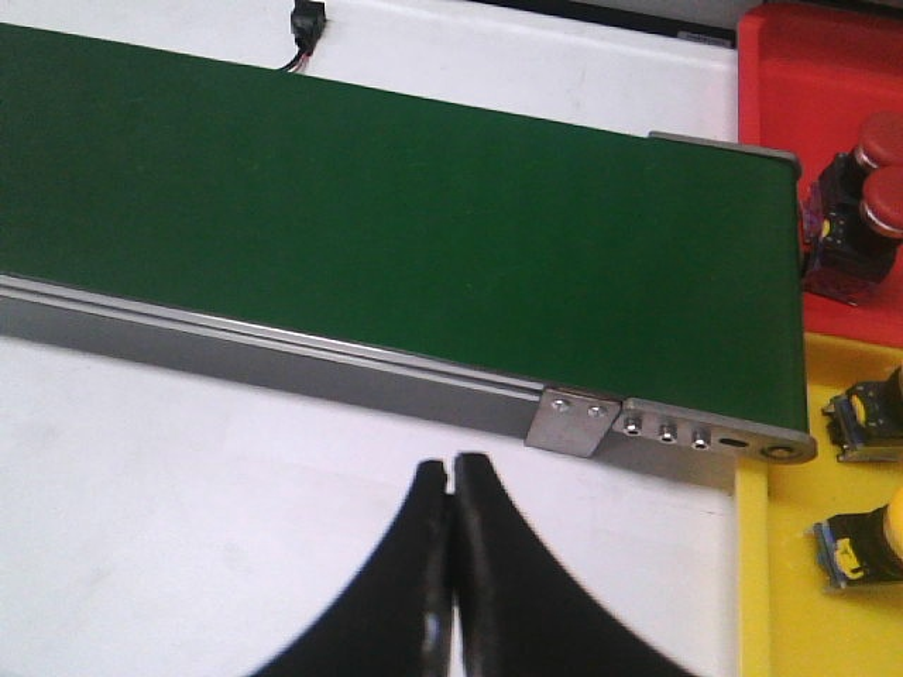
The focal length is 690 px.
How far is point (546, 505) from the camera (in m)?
0.336
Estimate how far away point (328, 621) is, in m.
0.070
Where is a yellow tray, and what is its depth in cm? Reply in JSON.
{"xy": [800, 631], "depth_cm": 31.0}
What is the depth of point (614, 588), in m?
0.318
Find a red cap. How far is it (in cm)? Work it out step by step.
Location: (882, 189)
Edge pixels: (881, 168), (881, 234)
Size in pixels = 234 - 168 = 66 px
Real size ≈ 3.3 cm
Depth = focal length × real size / size in pixels = 690 × 3.3 / 66 = 34.5 cm
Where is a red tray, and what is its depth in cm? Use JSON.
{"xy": [820, 66], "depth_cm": 47.9}
